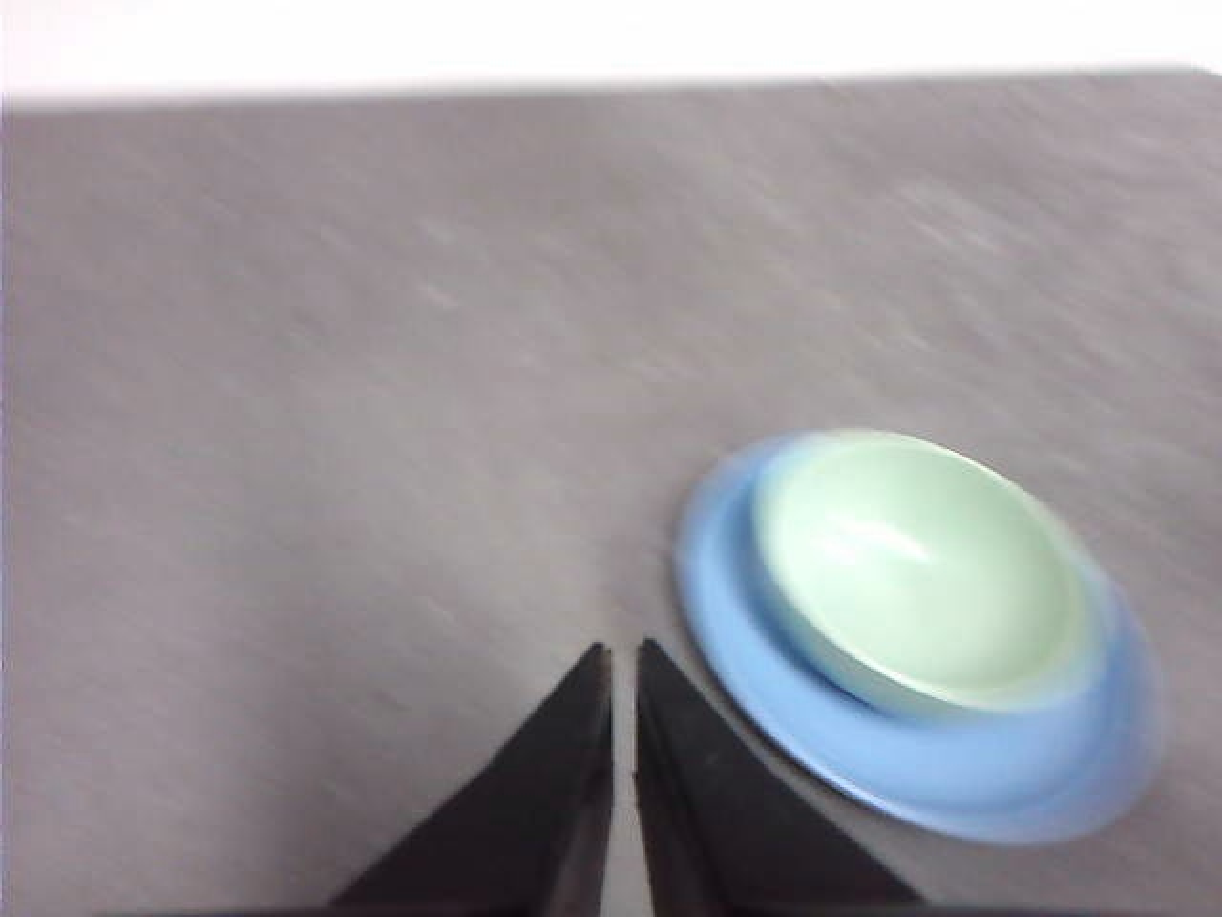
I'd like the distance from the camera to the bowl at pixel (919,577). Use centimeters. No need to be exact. 42 cm
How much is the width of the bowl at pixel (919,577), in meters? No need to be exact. 0.14 m
